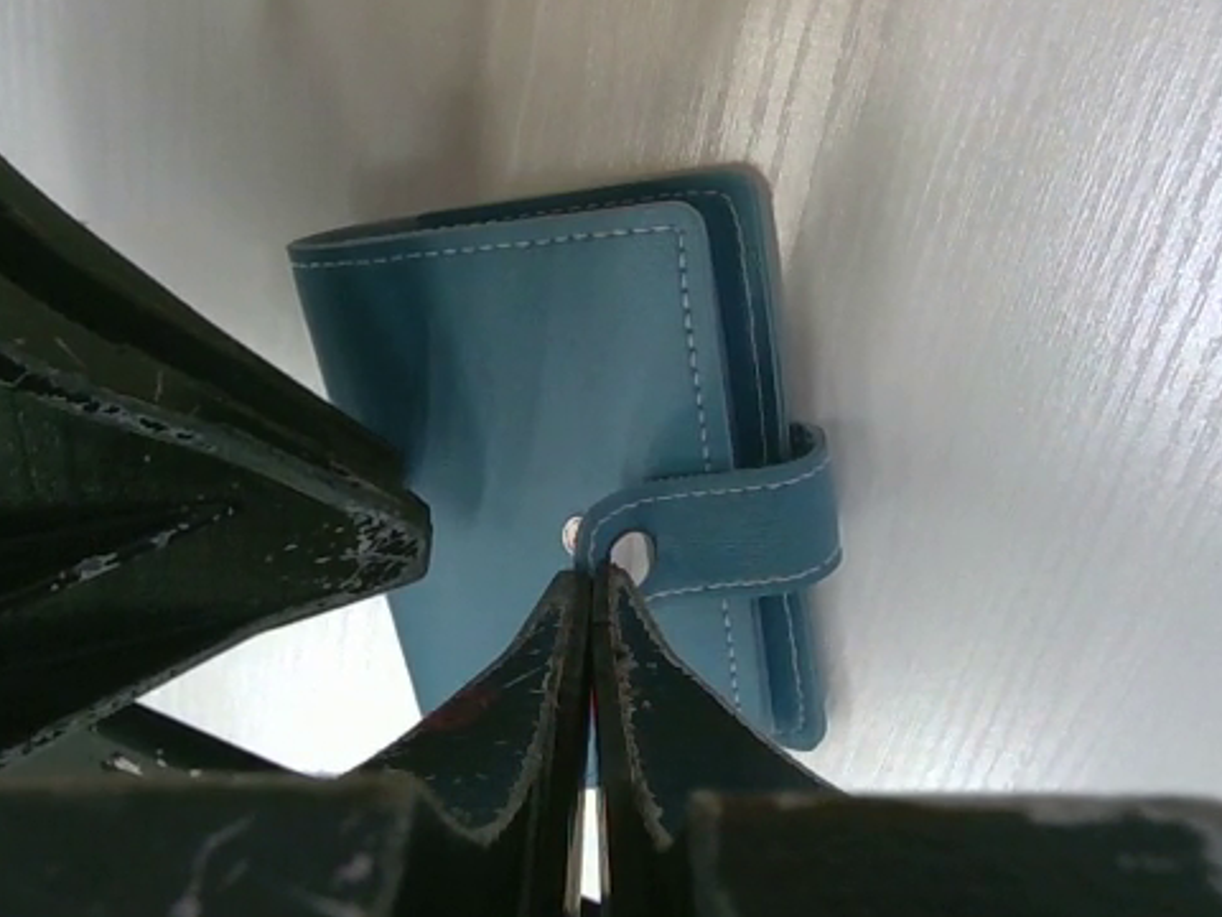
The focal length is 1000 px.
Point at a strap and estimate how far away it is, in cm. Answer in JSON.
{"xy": [734, 533], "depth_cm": 15.1}
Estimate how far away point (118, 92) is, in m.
0.181
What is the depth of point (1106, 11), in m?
0.128
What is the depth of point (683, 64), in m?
0.148
